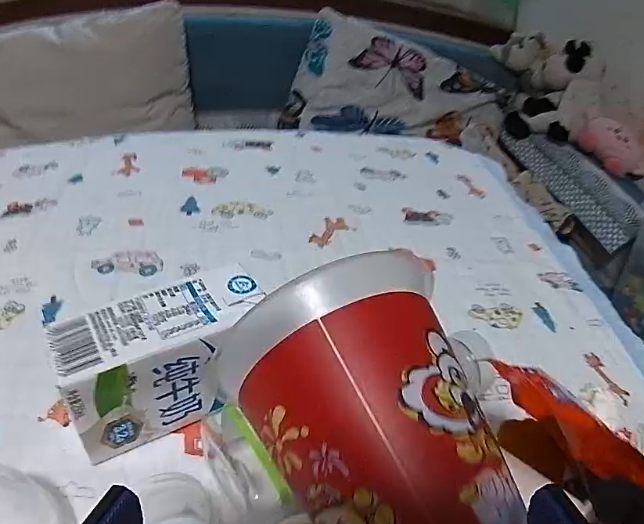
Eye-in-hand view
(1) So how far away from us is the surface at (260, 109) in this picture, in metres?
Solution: Depth: 1.221 m.
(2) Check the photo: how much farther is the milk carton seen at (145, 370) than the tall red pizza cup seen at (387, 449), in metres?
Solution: Approximately 0.074 m.
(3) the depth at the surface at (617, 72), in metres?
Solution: Looks like 1.164 m.
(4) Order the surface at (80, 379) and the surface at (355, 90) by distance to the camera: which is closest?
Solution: The closer one is the surface at (80, 379).
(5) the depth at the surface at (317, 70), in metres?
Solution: Estimated at 1.153 m.
